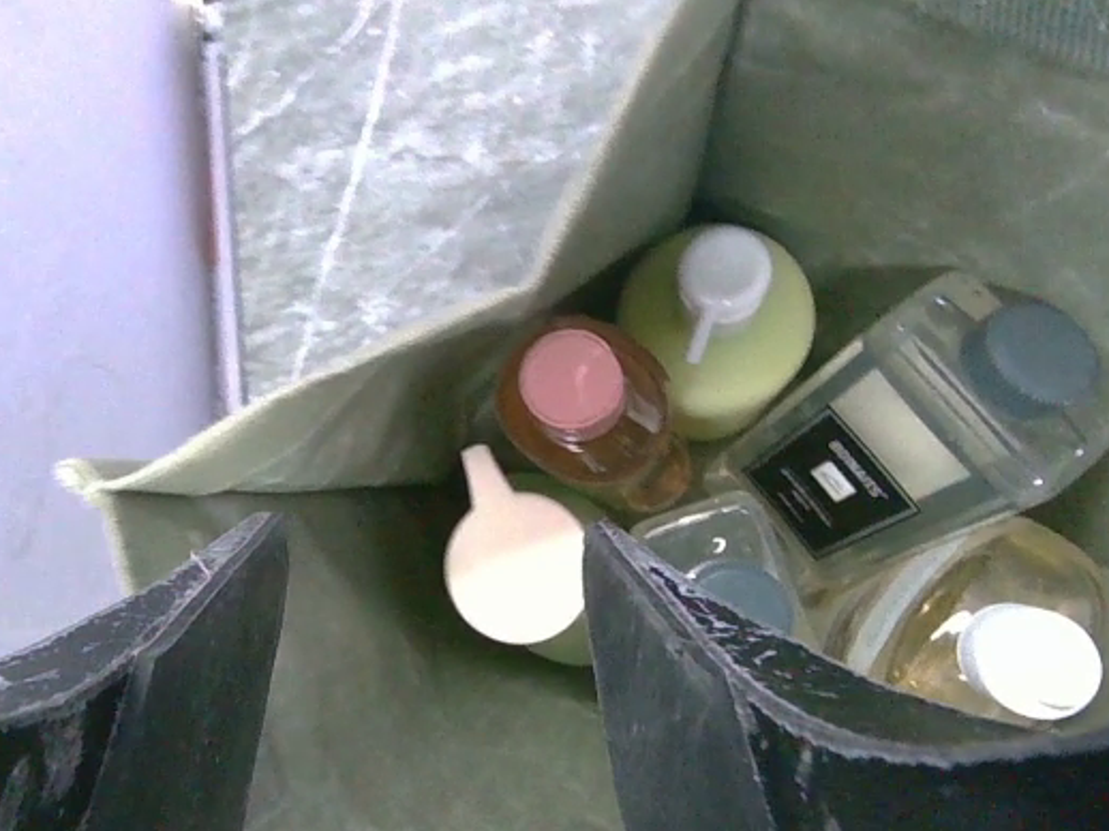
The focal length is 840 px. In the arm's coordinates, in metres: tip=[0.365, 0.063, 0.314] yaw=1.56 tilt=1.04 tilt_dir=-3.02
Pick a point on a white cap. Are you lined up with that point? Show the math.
White cap: at (1011, 639)
Spot straight below the gripper: (539, 547)
Gap right in the image ≈ 0.133 m
Gap up in the image ≈ -0.026 m
Image right, in the arm's axes = (cos(yaw), sin(yaw)) = (cos(1.56), sin(1.56)) = (0.011, 1.000)
Image up, in the arm's axes = (-sin(yaw), cos(yaw)) = (-1.000, 0.011)
Move = gap right * image right + gap up * image up = 0.133 * (0.011, 1.000) + (-0.026) * (-1.000, 0.011) = (0.027, 0.133) m
Target = tip + move = (0.365, 0.063) + (0.027, 0.133) = (0.392, 0.196) m
Length of the move = sqrt(0.027^2 + 0.133^2) = 0.136 m
Lined up (within 0.02 m)? 0.136 >= 0.02, so no
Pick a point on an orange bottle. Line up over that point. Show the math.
Orange bottle: at (583, 408)
Spot straight below the gripper: (539, 547)
Gap right in the image ≈ 0.017 m
Gap up in the image ≈ 0.041 m
Image right, in the arm's axes = (cos(yaw), sin(yaw)) = (cos(1.56), sin(1.56)) = (0.011, 1.000)
Image up, in the arm's axes = (-sin(yaw), cos(yaw)) = (-1.000, 0.011)
Move = gap right * image right + gap up * image up = 0.017 * (0.011, 1.000) + 0.041 * (-1.000, 0.011) = (-0.041, 0.017) m
Target = tip + move = (0.365, 0.063) + (-0.041, 0.017) = (0.324, 0.080) m
Length of the move = sqrt((-0.041)^2 + 0.017^2) = 0.044 m
Lined up to begin with (within 0.02 m)? 0.044 >= 0.02, so no
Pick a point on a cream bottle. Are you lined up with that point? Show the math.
Cream bottle: at (517, 570)
Spot straight below the gripper: (539, 547)
Gap right in the image ≈ -0.007 m
Gap up in the image ≈ -0.007 m
Image right, in the arm's axes = (cos(yaw), sin(yaw)) = (cos(1.56), sin(1.56)) = (0.011, 1.000)
Image up, in the arm's axes = (-sin(yaw), cos(yaw)) = (-1.000, 0.011)
Move = gap right * image right + gap up * image up = -0.007 * (0.011, 1.000) + (-0.007) * (-1.000, 0.011) = (0.007, -0.007) m
Target = tip + move = (0.365, 0.063) + (0.007, -0.007) = (0.372, 0.056) m
Length of the move = sqrt(0.007^2 + (-0.007)^2) = 0.010 m
Lined up (within 0.02 m)? 0.010 < 0.02, so yes
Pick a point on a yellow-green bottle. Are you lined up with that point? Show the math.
Yellow-green bottle: at (722, 315)
Spot straight below the gripper: (539, 547)
Gap right in the image ≈ 0.060 m
Gap up in the image ≈ 0.077 m
Image right, in the arm's axes = (cos(yaw), sin(yaw)) = (cos(1.56), sin(1.56)) = (0.011, 1.000)
Image up, in the arm's axes = (-sin(yaw), cos(yaw)) = (-1.000, 0.011)
Move = gap right * image right + gap up * image up = 0.060 * (0.011, 1.000) + 0.077 * (-1.000, 0.011) = (-0.076, 0.061) m
Target = tip + move = (0.365, 0.063) + (-0.076, 0.061) = (0.289, 0.124) m
Length of the move = sqrt((-0.076)^2 + 0.061^2) = 0.097 m
Lined up (within 0.02 m)? 0.097 >= 0.02, so no
